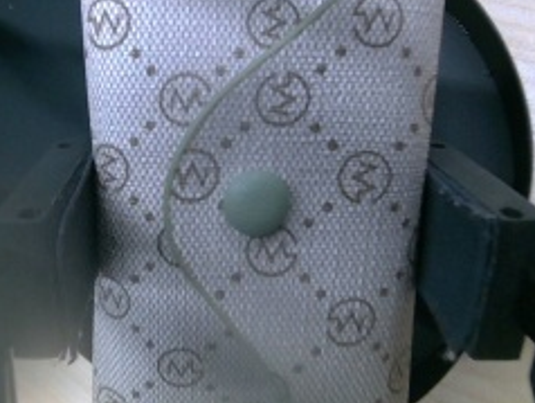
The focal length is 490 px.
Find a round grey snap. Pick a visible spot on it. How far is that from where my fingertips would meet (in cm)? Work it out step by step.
Where the fingertips would meet: at (240, 163), depth ≈ 11.2 cm
Round grey snap: at (257, 203), depth ≈ 7.6 cm
Ahead = object depth - fingertip depth = 7.6 - 11.2 = -3.6 cm
Right of the fingertips ≈ 0.0 cm
Down from the fingertips ≈ 0.4 cm
Distance = sqrt(ahead^2 + right^2 + down^2) = sqrt((-3.6)^2 + 0.0^2 + 0.4^2) = 3.6 cm
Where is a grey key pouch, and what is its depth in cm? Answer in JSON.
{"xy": [266, 158], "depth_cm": 7.6}
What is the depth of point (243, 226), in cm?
7.7
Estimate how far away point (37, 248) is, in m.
0.066
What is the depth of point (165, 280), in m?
0.081
